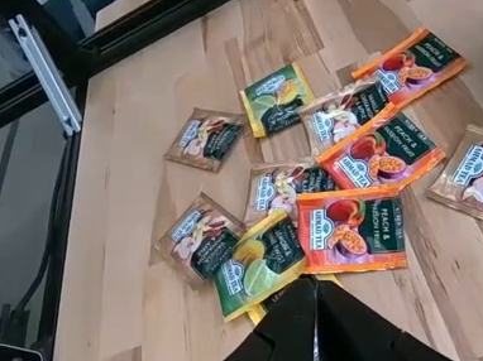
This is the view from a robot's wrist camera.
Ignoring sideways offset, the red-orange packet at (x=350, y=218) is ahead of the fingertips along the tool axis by 7.3 inches.
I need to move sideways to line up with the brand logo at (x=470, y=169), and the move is 4.8 inches right.
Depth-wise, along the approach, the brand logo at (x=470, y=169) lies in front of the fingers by 7.2 inches.
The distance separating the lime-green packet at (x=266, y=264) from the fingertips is 7.8 inches.
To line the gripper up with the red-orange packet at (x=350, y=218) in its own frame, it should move 1.6 inches right and 1.8 inches down.
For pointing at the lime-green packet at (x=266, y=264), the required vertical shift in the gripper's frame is down.
